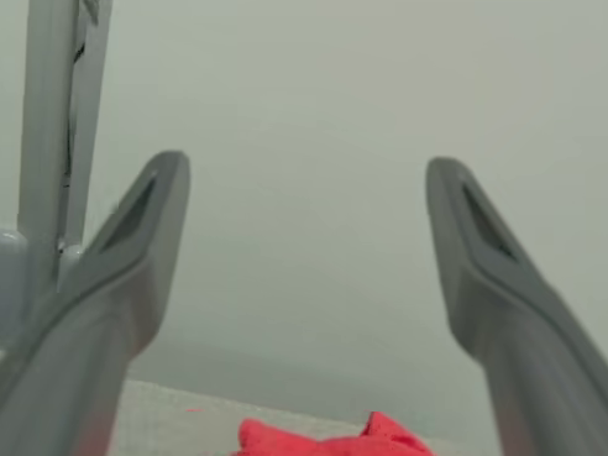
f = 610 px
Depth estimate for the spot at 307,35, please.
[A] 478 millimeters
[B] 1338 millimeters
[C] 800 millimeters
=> [A]
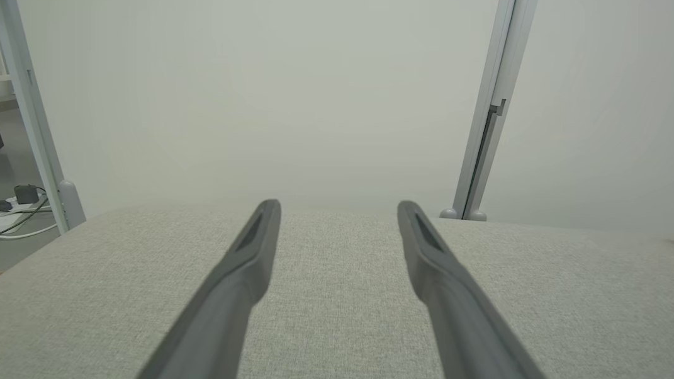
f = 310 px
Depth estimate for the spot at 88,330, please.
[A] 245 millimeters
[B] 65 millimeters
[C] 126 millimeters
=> [A]
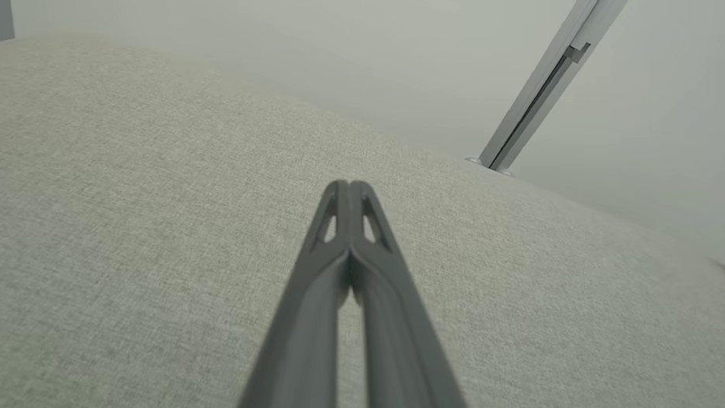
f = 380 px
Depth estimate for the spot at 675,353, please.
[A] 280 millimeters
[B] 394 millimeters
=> [A]
